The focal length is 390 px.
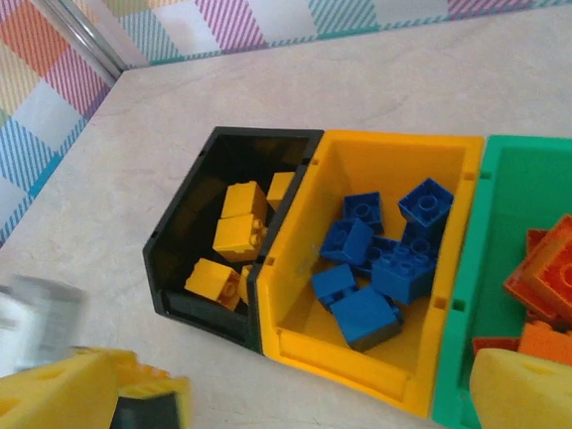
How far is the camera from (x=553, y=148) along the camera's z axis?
23.7cm

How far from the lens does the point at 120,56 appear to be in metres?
0.743

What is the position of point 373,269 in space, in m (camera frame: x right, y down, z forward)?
(0.061, 0.038, 0.270)

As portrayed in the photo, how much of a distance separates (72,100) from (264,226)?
0.531 meters

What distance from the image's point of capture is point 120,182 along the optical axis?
0.537m

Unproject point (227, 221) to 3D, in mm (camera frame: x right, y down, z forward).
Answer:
(-55, 7, 370)

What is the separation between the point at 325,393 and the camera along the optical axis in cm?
28.6

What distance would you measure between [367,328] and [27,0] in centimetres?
73.3

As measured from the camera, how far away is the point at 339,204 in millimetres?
338

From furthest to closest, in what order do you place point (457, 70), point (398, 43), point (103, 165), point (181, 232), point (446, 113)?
point (103, 165), point (398, 43), point (457, 70), point (446, 113), point (181, 232)

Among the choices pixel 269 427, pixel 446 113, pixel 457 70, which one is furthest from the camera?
pixel 457 70

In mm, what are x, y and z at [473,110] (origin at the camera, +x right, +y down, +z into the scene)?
(180, -100, 376)

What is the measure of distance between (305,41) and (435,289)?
1.544 ft

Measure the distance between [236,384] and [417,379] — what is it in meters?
0.157

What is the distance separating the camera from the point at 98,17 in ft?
2.229

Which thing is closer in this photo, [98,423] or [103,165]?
[98,423]

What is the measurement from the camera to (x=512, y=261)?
28.2 cm

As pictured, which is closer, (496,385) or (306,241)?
(496,385)

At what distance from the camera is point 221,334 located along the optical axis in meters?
0.308

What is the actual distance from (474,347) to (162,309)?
248 mm

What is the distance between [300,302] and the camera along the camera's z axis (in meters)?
0.305

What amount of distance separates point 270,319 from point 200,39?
0.533 m

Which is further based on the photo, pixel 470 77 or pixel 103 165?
pixel 103 165
